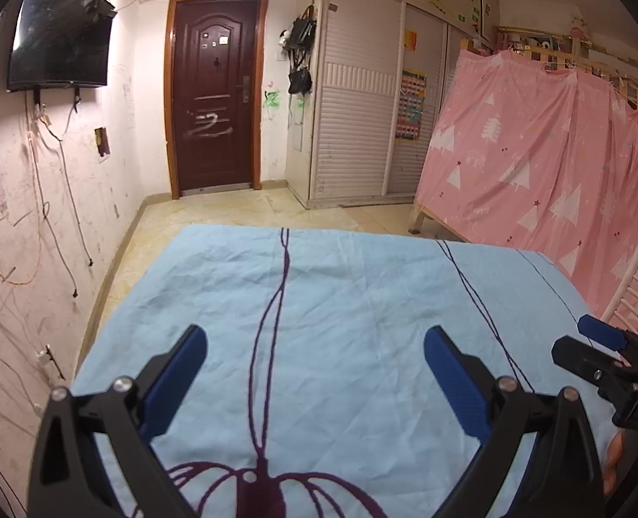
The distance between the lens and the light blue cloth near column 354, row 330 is 0.2 m.
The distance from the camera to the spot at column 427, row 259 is 0.3 m.
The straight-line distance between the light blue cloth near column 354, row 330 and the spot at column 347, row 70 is 2.1 m.
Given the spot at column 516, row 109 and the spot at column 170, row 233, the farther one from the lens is the spot at column 170, row 233.
